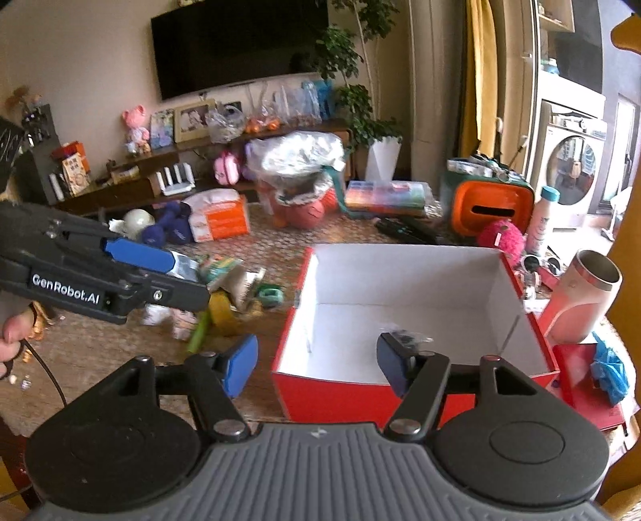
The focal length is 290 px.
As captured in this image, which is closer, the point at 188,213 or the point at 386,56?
the point at 188,213

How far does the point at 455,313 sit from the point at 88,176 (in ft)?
9.248

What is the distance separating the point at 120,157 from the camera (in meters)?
1.954

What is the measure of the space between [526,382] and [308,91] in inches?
76.37

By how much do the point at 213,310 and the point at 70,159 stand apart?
2.478 meters

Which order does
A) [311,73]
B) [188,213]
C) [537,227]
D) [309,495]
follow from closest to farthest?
[309,495] → [537,227] → [188,213] → [311,73]

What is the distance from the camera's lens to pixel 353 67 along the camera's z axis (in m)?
1.498

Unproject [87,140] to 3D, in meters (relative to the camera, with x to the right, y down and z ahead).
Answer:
(-1.979, -1.087, 1.847)

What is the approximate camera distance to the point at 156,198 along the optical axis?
1865 mm

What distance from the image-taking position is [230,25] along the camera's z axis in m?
1.405

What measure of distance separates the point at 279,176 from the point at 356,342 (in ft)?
1.163

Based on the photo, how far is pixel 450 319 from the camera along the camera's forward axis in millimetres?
417

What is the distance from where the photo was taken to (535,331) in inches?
10.15

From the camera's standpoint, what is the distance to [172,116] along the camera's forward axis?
6.002 ft

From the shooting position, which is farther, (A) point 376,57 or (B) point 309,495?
(A) point 376,57

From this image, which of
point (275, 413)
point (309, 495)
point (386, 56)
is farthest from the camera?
point (386, 56)

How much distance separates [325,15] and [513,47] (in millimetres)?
1121

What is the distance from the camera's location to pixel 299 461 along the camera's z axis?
0.153ft

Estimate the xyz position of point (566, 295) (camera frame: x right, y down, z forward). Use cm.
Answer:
(32.9, 3.8, 29.3)

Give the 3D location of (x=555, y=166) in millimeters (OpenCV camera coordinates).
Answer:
(1440, -608, 1302)

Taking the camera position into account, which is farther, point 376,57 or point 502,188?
point 376,57

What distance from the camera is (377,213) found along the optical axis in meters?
0.674

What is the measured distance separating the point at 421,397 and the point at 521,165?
68.70 inches
